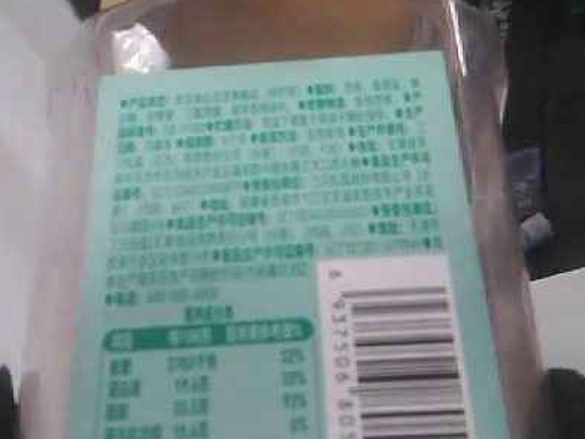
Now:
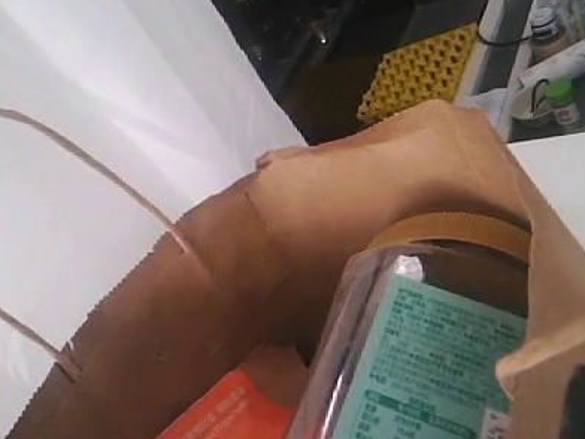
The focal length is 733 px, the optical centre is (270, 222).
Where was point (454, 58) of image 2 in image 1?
hidden
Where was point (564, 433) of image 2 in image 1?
on the gripper
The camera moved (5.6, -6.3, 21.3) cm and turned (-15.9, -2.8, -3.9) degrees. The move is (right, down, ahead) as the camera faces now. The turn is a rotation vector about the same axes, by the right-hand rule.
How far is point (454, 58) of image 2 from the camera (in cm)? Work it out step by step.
Match in image 1: hidden, so can't triangulate
Estimated depth ≈ 201.7 cm
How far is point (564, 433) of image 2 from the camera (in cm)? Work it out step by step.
Match in image 1: it moves with the camera, so can't triangulate
Estimated depth ≈ 11.8 cm
